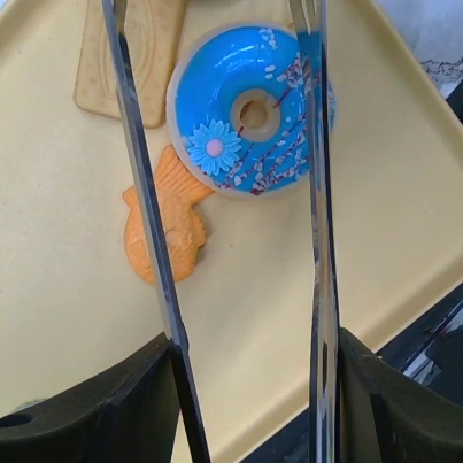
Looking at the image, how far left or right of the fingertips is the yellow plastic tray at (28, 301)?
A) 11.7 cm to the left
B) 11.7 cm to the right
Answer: A)
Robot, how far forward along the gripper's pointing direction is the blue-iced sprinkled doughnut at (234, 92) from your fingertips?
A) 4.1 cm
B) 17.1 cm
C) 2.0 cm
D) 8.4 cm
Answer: D)
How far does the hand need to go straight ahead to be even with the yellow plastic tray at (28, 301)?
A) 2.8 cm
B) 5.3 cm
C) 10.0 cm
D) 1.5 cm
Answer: B)
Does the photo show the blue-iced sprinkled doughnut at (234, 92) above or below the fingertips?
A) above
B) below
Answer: A)
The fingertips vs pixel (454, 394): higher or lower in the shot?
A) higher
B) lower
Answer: A)
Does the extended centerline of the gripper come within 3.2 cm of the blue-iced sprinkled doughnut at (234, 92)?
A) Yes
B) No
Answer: B)
